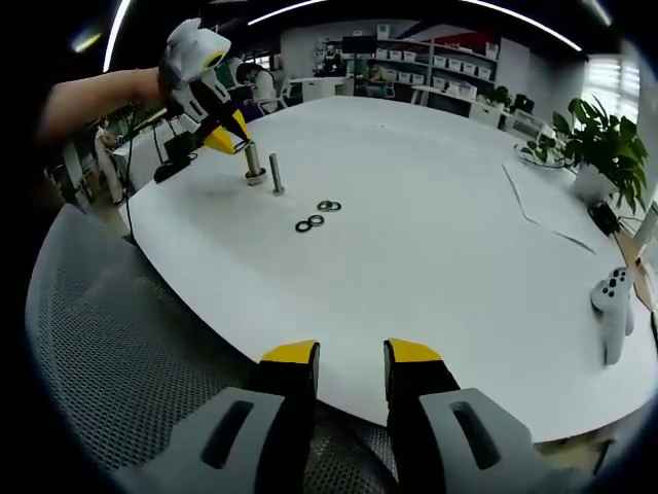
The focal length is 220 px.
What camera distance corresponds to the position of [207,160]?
1.408 ft

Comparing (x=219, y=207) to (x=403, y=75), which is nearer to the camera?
(x=219, y=207)

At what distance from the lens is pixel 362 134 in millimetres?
474

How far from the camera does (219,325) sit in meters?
0.157

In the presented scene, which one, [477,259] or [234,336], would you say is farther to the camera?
[477,259]

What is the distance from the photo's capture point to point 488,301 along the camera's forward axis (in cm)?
16.6

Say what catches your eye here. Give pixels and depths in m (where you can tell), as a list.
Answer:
- thick threaded stud (253,163): 0.296 m
- grey mesh chair (113,350)
- thinner stud (276,173): 0.269 m
- white controller (614,298)
- plant (596,145)
- table (433,215): 0.252 m

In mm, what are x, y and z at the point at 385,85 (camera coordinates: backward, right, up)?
(-3787, 986, 3537)

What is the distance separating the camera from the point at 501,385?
0.358 feet

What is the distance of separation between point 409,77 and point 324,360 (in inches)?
225.46

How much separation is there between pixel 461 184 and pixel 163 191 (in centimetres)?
58.1

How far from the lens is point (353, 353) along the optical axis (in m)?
0.144

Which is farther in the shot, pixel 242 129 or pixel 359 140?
pixel 359 140

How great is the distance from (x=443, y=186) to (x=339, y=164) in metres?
0.175

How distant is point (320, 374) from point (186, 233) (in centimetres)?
24.9

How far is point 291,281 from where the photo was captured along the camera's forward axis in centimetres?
19.1

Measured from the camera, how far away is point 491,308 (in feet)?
0.526

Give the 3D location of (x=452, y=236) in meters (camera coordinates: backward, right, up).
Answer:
(-0.227, 0.129, 0.011)
